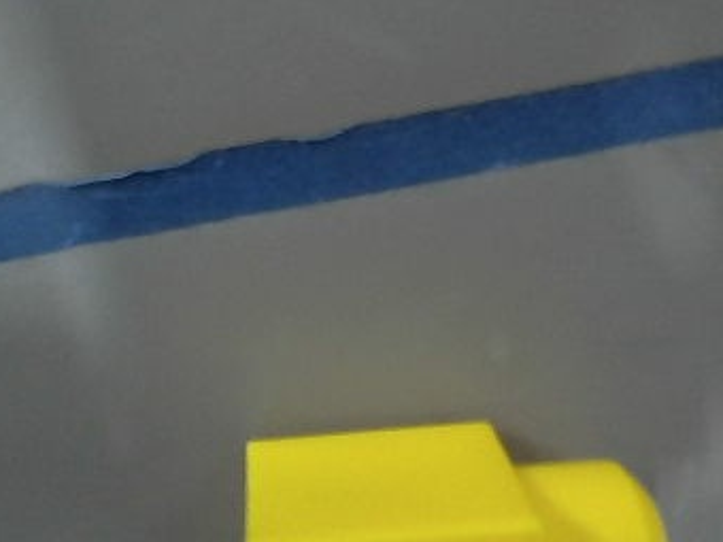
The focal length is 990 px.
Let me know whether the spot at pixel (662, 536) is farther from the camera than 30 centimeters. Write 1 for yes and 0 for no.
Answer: 0
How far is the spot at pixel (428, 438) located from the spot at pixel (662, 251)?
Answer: 4.7 centimeters
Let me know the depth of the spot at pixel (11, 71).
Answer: 13.6 centimeters
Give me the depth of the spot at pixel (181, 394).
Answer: 15.2 centimeters
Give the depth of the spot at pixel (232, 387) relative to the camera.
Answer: 15.3 centimeters
